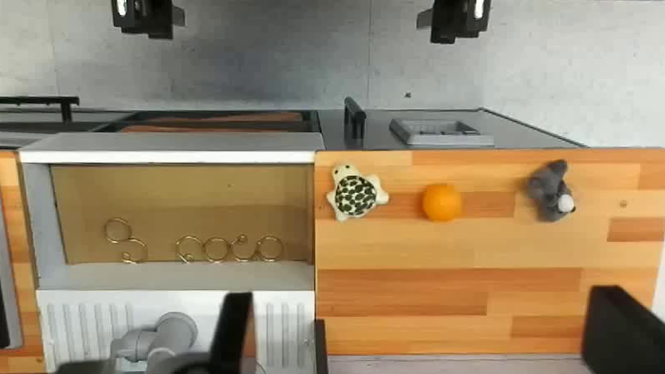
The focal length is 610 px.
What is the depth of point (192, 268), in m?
0.795
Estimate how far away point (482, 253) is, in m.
0.707
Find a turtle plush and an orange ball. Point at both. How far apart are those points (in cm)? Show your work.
Turtle plush: at (359, 194), depth ≈ 67.1 cm
Orange ball: at (440, 200), depth ≈ 66.0 cm
Gap in the image plane ≈ 8.8 cm
Depth gap = 67.1 - 66.0 = 1.1 cm
Distance = √(gap in the image plane² + depth gap²) = √(8.8² + 1.1²) = 8.9 cm
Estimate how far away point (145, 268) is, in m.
0.794
